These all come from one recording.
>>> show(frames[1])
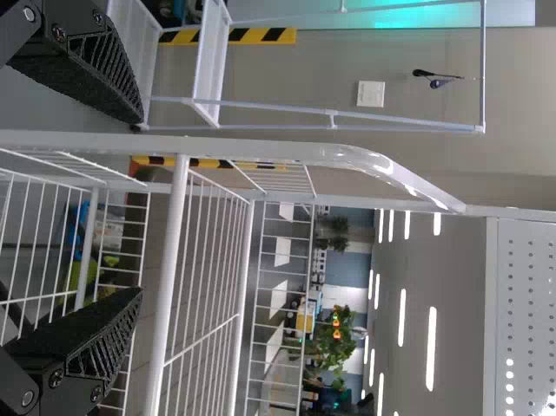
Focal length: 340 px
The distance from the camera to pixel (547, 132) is 4.6 feet.
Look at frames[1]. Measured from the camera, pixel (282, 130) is 5.3 feet away.
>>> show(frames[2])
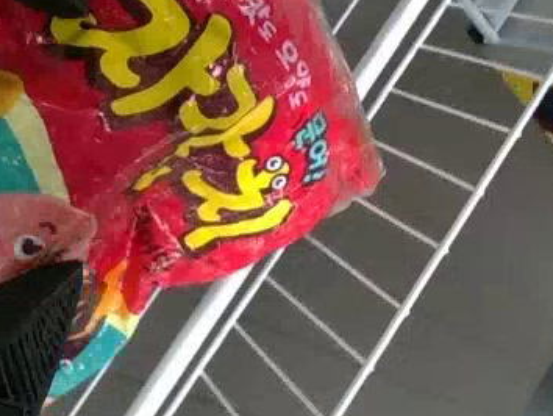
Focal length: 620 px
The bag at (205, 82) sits 0.6 feet from the camera.
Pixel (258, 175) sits 0.7 feet from the camera.
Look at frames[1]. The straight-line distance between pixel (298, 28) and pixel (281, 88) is 1.1 feet.
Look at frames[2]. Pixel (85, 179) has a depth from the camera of 0.6 feet.
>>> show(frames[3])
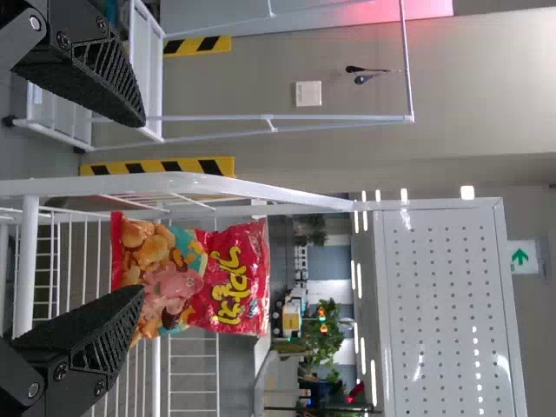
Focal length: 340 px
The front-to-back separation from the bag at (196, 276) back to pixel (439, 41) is 3.7 feet.
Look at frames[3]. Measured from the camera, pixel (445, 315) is 1.6 feet away.
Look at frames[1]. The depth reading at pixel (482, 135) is 4.8 feet.
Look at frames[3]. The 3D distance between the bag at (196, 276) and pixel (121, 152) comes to 4.9 feet.
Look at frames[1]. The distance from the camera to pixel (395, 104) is 5.1 feet.
